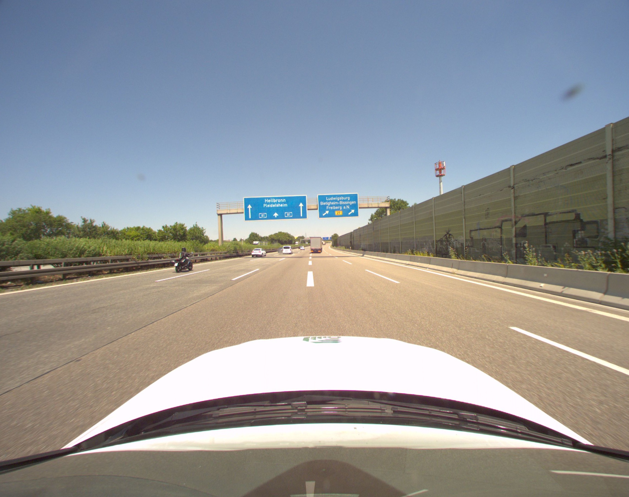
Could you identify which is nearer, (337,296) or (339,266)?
(337,296)

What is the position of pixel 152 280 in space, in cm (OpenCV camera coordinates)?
(-811, 160, 1147)

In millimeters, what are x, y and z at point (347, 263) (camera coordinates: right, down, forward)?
(2698, 1531, 21945)

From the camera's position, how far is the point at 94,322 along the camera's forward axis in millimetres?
4783

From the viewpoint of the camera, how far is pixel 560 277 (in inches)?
299

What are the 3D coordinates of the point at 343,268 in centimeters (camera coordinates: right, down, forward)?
(180, 154, 1700)

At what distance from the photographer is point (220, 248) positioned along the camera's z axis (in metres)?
33.2

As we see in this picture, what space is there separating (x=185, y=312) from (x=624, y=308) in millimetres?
10600

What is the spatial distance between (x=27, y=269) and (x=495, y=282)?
65.3 ft

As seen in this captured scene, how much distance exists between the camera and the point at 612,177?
7683mm

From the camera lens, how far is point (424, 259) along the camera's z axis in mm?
17778

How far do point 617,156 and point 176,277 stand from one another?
18196 mm

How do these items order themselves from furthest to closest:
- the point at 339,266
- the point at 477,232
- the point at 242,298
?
1. the point at 339,266
2. the point at 477,232
3. the point at 242,298

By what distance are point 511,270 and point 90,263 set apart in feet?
74.4

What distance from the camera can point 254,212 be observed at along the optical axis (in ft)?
112

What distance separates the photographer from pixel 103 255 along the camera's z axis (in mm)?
14404

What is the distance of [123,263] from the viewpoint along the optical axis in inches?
590

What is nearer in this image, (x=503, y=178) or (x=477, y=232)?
(x=503, y=178)

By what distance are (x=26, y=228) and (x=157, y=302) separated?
36390 millimetres

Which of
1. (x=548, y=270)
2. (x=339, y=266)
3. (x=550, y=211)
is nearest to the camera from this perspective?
(x=548, y=270)

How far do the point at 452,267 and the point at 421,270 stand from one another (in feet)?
6.21

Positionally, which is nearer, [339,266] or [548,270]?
[548,270]

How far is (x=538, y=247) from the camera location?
34.5 ft
